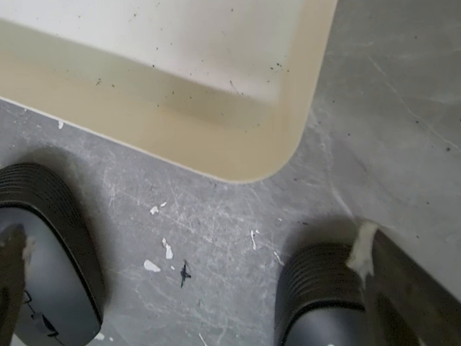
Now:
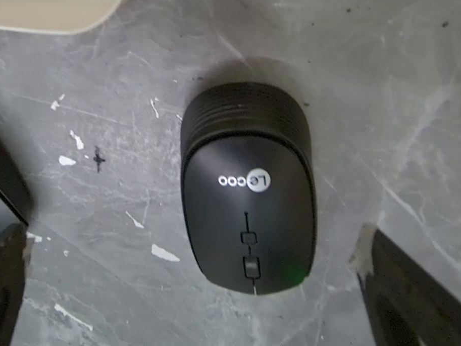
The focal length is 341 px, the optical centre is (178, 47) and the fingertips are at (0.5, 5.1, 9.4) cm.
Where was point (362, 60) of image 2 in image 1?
out of view
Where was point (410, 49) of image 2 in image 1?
out of view
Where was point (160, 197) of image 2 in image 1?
[238, 329]
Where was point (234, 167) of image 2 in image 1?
[347, 340]
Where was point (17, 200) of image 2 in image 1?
[99, 298]
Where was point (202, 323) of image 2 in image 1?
out of view
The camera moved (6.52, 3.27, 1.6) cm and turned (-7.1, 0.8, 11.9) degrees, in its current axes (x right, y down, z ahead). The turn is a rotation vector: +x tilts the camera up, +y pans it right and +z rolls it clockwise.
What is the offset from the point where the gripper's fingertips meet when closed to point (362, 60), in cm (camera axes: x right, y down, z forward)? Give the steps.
Match in image 1: out of view, so can't triangulate
Depth ~ 15.2 cm
Right of the camera = (x - centre x) * depth / focal length = (362 - 178) * 15.2 / 341 = 8.2 cm
Down from the camera = (y - centre y) * depth / focal length = (60 - 47) * 15.2 / 341 = 0.6 cm
From the fingertips = (right, down, depth) - fingertips = (8.2, 0.6, 15.2) - (0.5, 5.1, 9.4) = (7.7, -4.5, 5.8) cm
Between the fingers? no
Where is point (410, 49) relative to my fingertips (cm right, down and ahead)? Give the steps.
Match in image 1: out of view, so can't triangulate
Depth ~ 14.8 cm
Right of the camera = (x - centre x) * depth / focal length = (410 - 178) * 14.8 / 341 = 10.1 cm
Down from the camera = (y - centre y) * depth / focal length = (49 - 47) * 14.8 / 341 = 0.1 cm
From the fingertips = (right, down, depth) - fingertips = (10.1, 0.1, 14.8) - (0.5, 5.1, 9.4) = (9.6, -5.0, 5.4) cm
Between the fingers? no
